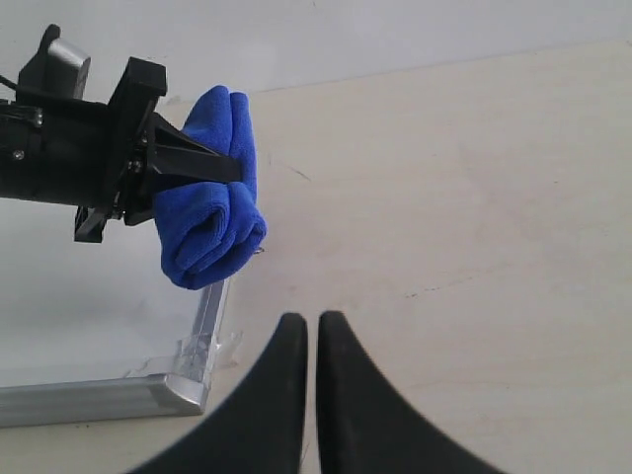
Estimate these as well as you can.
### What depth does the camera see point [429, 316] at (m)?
Roughly 0.325m.

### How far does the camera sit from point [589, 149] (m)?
Roughly 0.444m from the viewpoint.

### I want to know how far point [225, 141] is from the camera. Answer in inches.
Point [225, 141] sits about 11.9in away.

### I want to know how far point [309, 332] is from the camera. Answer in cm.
About 10.2cm.

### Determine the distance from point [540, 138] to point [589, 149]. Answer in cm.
About 4.3cm.

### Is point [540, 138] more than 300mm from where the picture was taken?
yes

